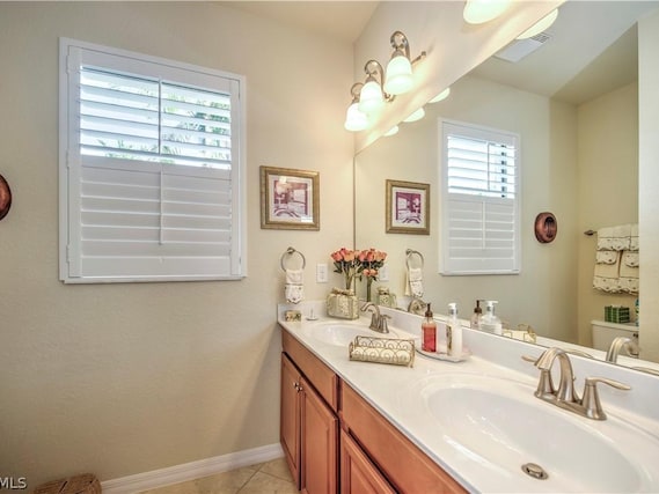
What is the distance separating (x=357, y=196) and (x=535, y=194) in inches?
44.2

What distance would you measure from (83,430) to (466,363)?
1.84 meters

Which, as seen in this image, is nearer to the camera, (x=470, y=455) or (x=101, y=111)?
(x=470, y=455)

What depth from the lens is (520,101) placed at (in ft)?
3.69

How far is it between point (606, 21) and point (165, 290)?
2.02 meters

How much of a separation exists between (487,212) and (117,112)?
1.86 meters

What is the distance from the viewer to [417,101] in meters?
1.51

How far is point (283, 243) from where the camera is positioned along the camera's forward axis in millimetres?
1861

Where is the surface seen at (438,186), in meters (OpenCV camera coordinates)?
(0.52, -0.29, 1.47)

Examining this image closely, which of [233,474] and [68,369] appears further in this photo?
[233,474]

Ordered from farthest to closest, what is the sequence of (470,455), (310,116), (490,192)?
(310,116)
(490,192)
(470,455)

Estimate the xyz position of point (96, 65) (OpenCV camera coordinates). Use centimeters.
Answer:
(-120, -94, 147)

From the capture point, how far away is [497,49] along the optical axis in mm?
1108

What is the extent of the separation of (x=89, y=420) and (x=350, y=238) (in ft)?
5.78

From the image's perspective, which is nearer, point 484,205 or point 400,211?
point 484,205

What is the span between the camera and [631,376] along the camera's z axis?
0.79m

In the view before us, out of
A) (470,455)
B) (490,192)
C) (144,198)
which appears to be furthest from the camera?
(144,198)

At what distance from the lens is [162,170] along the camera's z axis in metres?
1.57

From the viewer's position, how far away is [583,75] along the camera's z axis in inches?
37.0

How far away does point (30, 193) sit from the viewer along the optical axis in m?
1.34

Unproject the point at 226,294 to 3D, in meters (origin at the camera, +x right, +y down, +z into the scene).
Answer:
(-0.61, 0.28, 1.72)

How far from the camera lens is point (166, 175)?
1.58m

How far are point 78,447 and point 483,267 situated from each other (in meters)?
2.12
